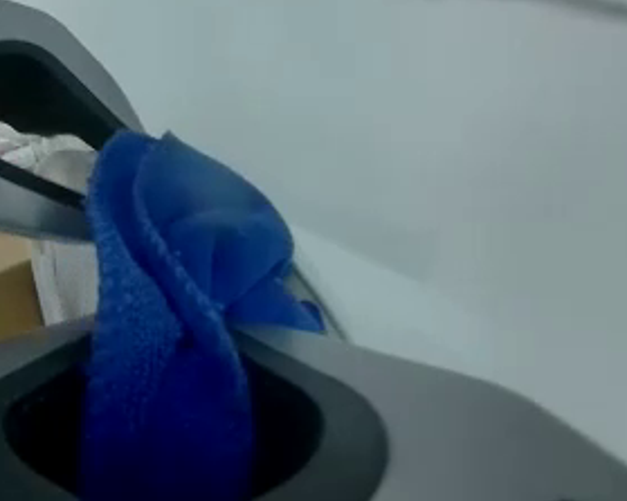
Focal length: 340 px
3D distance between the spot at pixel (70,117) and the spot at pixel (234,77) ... 32.4cm.
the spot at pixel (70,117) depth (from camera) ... 12.0cm.
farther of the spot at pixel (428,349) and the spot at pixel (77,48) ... The spot at pixel (428,349).
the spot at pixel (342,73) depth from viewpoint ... 33.7cm.
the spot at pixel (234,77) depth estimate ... 39.8cm.
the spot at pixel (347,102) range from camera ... 35.2cm.
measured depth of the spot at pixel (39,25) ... 9.1cm.
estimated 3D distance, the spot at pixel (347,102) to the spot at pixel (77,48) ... 29.1cm.
